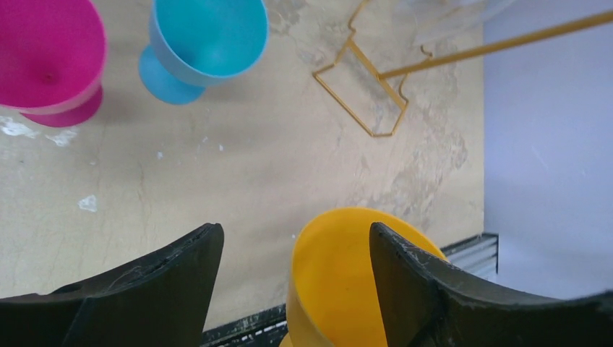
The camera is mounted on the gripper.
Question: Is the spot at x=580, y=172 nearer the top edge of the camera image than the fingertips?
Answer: yes

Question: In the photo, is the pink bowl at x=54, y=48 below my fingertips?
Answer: no

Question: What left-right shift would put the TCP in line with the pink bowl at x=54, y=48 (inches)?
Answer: left by 7.5 inches

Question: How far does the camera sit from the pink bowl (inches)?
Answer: 9.4 inches

